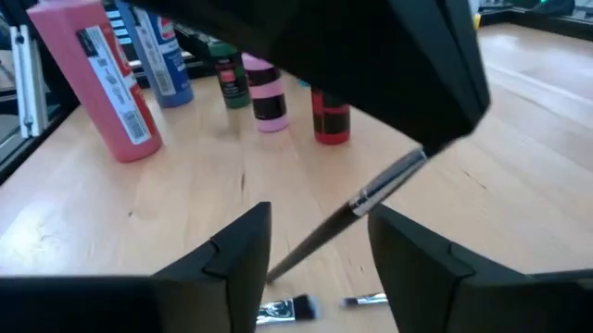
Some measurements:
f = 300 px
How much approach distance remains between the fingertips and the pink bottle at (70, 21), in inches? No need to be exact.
About 6 inches
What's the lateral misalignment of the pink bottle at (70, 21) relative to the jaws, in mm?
Left 176 millimetres
